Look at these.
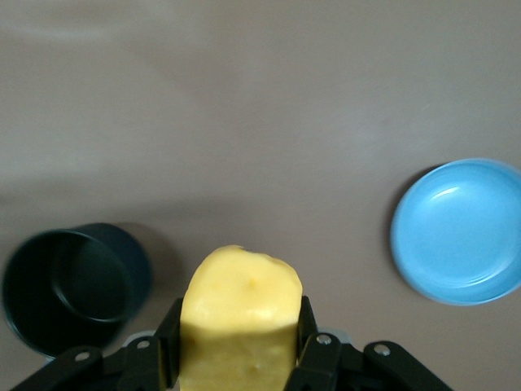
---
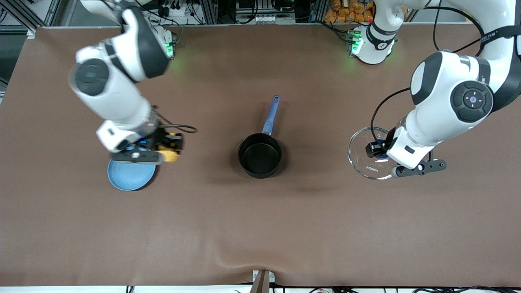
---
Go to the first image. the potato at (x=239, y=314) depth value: 5.1 inches
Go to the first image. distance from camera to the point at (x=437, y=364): 18.0 inches
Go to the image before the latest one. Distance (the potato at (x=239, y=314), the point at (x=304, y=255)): 13.2 inches
